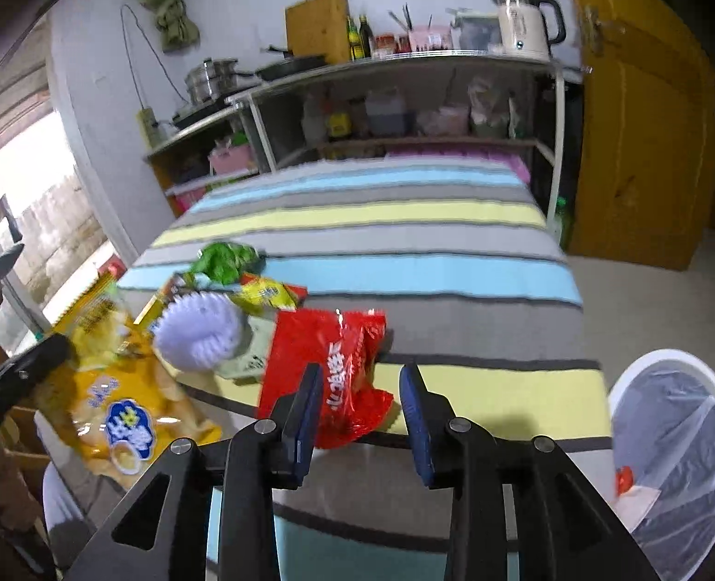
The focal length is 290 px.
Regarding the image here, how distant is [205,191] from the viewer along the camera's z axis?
119.4 centimetres

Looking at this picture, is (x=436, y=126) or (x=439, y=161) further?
(x=436, y=126)

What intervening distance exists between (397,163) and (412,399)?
0.395 meters

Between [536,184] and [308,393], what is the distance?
129.3 centimetres

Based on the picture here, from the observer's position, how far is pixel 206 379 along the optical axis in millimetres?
179

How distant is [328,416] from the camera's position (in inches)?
4.90

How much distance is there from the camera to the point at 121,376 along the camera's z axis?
0.105 metres

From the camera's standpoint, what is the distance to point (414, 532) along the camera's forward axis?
9.0 cm

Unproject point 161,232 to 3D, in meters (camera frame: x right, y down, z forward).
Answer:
(-1.045, -0.320, 1.234)

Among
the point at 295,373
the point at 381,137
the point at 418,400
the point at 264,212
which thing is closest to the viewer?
the point at 418,400

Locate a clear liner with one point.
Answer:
(672, 453)

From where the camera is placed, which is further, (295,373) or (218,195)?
(218,195)

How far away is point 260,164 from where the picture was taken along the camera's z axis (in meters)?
0.958

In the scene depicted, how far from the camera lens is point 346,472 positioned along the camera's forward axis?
119 millimetres

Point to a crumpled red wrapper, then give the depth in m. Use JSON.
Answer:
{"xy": [334, 361], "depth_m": 0.144}

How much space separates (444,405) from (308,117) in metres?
1.265

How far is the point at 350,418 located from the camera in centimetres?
12.1

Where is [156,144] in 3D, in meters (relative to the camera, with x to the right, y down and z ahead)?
(-1.001, -0.744, 1.017)

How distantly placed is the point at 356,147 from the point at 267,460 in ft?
4.223
